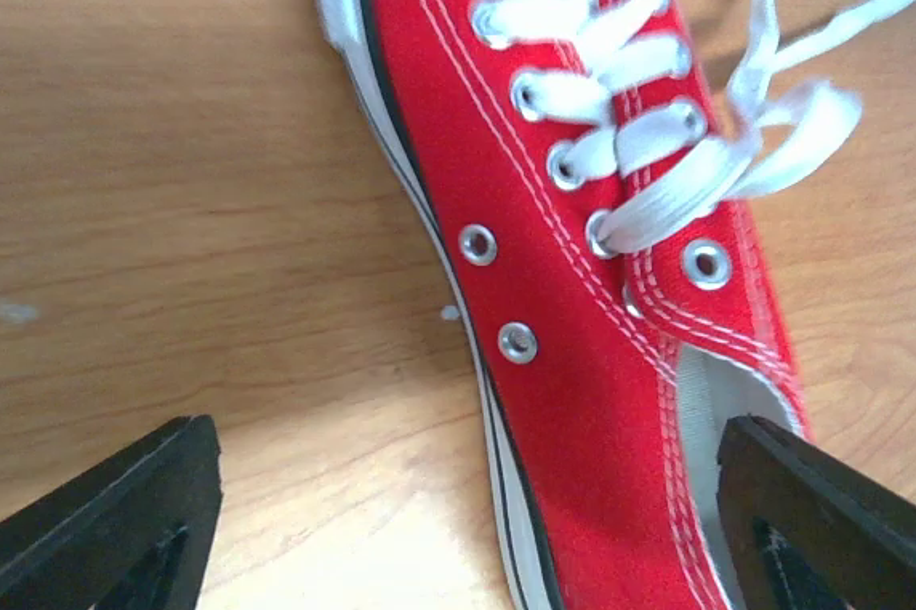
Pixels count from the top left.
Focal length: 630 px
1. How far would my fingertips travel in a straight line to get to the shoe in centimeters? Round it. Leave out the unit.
8
